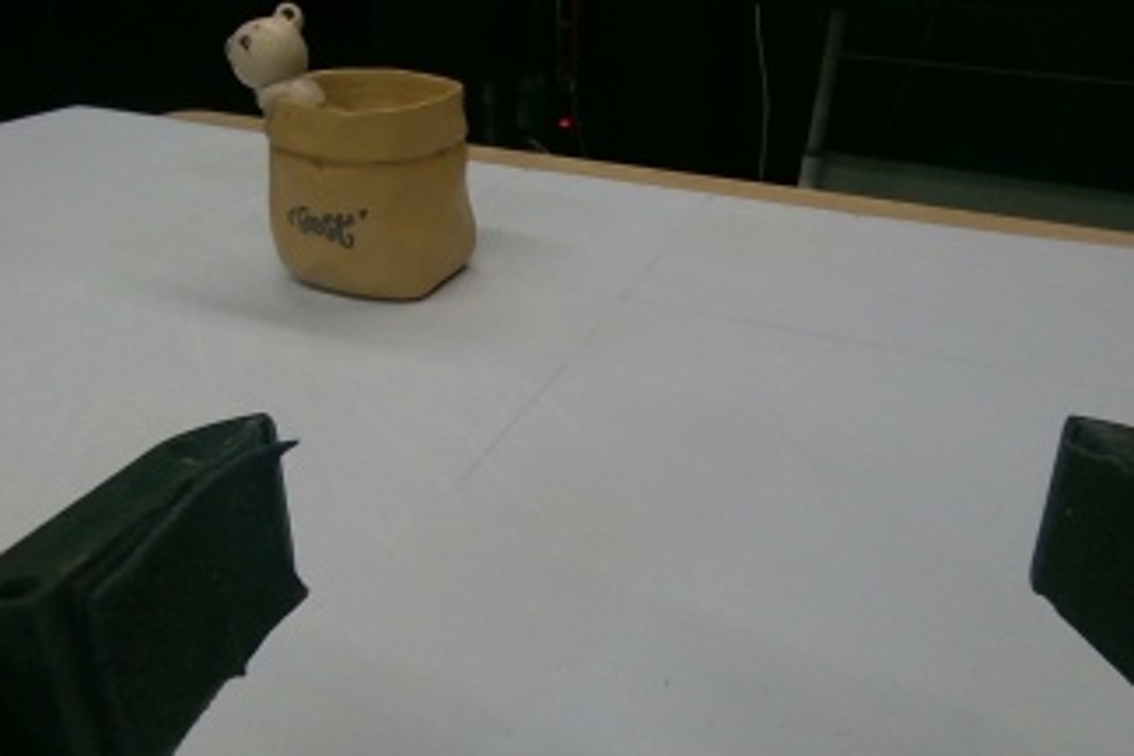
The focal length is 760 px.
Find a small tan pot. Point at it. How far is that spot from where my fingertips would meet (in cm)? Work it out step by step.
Where the fingertips would meet: at (656, 463), depth ≈ 11.2 cm
Small tan pot: at (369, 152), depth ≈ 27.9 cm
Ahead = object depth − fingertip depth = 27.9 − 11.2 = 16.7 cm
Right of the fingertips ≈ -9.2 cm
Down from the fingertips ≈ -10.5 cm
Distance = √(ahead² + right² + down²) = √(16.7² + (-9.2)² + (-10.5)²) = 21.8 cm
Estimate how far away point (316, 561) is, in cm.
19.3
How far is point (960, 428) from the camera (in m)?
0.246
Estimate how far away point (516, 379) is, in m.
0.267
